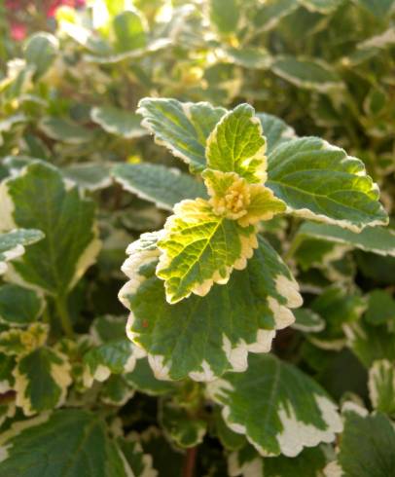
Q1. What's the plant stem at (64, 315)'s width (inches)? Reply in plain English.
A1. I'd put it at 0.1 inches.

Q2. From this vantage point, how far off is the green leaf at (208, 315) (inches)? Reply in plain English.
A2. Roughly 8.0 inches from the viewpoint.

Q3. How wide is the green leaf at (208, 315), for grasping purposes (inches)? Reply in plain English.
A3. 1.6 inches wide.

